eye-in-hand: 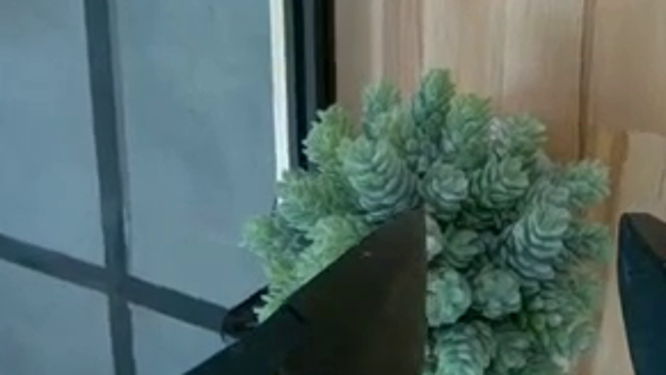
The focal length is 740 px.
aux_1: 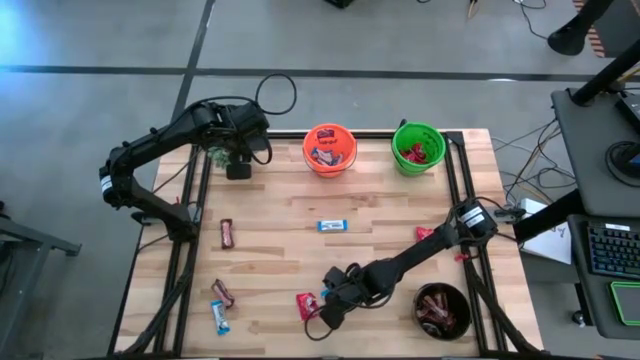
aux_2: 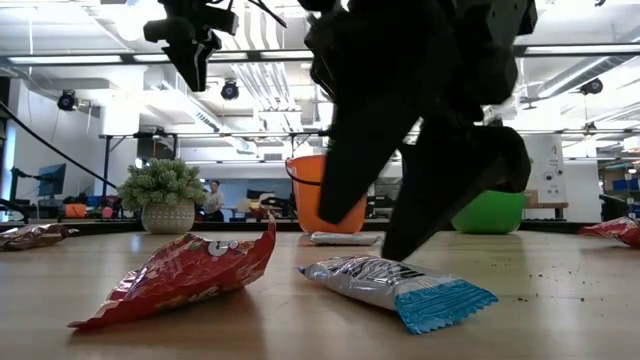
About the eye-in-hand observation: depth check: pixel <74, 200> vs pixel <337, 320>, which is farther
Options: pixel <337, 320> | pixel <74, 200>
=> pixel <74, 200>
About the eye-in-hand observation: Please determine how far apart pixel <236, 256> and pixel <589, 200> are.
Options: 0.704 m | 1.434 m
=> 1.434 m
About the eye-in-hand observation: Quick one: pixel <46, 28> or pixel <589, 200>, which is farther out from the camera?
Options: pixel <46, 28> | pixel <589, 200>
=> pixel <46, 28>
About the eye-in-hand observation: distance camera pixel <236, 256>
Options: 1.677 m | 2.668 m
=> 1.677 m
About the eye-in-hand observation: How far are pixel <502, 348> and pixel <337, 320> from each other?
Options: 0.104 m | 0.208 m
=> 0.208 m
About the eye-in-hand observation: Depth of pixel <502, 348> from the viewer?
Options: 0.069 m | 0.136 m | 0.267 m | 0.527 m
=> 0.267 m
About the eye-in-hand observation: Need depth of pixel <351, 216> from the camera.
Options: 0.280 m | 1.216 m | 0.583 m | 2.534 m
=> 0.280 m
